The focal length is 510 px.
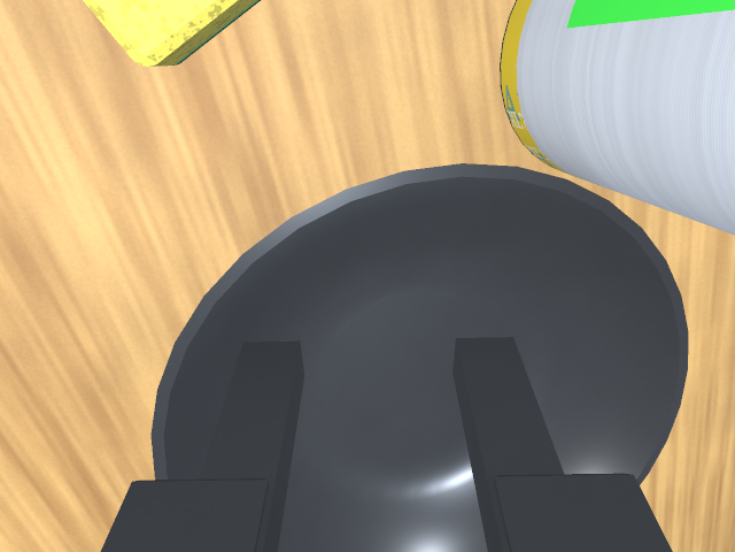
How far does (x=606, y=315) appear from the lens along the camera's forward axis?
0.16 meters

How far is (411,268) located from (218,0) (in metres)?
0.09

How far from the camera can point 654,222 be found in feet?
0.56

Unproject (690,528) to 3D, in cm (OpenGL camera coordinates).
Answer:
(15.3, -11.9, -23.9)

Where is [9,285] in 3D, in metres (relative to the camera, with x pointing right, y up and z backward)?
(-0.097, -0.003, -0.137)

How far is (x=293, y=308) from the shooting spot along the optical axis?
14.7 cm

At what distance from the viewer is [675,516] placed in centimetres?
23.4

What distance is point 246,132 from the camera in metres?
0.13

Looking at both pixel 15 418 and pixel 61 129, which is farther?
pixel 15 418

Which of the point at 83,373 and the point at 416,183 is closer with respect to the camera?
the point at 416,183

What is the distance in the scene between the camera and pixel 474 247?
0.15 m

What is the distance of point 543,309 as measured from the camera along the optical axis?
16.5 cm

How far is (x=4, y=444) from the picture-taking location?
0.15 metres

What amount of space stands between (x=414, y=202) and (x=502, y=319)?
0.202 ft

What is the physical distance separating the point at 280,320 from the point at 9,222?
0.244 feet

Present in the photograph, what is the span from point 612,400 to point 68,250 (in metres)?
0.17

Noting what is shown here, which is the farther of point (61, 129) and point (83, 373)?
point (83, 373)
